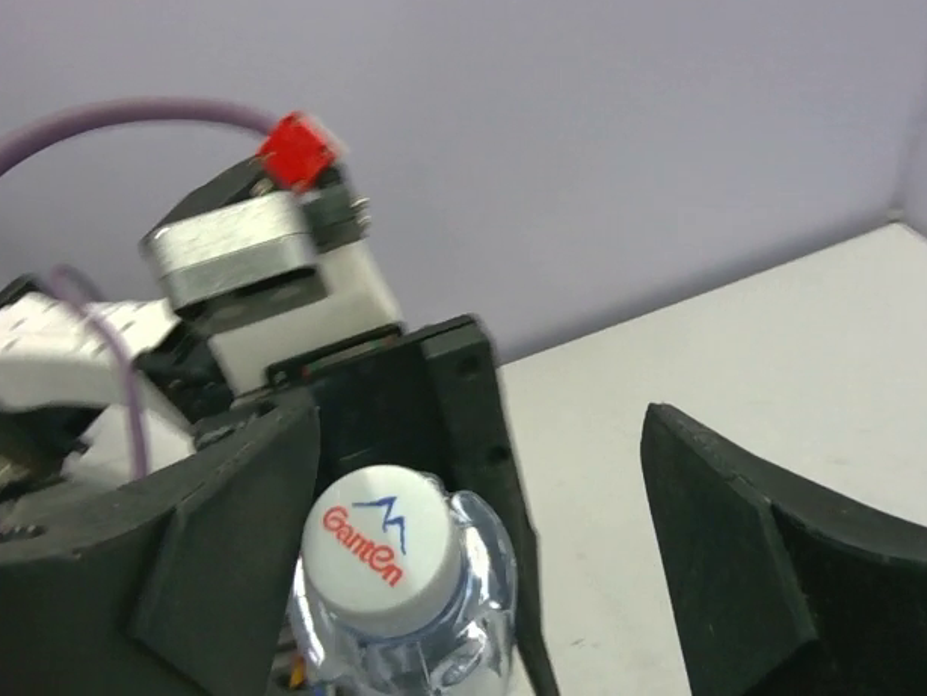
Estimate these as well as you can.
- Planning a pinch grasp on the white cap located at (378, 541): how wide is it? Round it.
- About 3 centimetres, judging by the image.
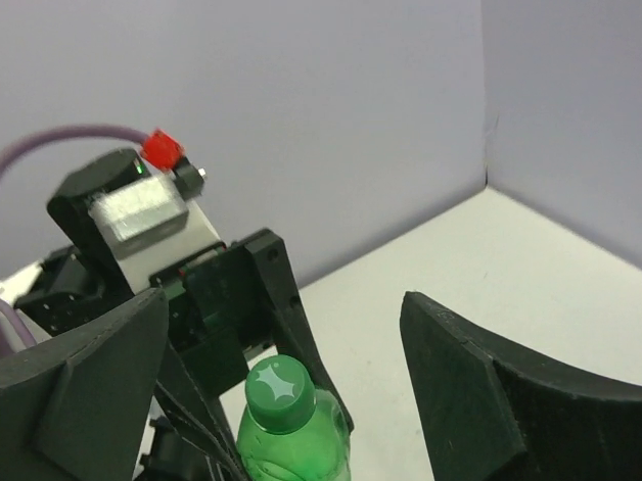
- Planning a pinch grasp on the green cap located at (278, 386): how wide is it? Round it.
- About 3 centimetres, judging by the image.
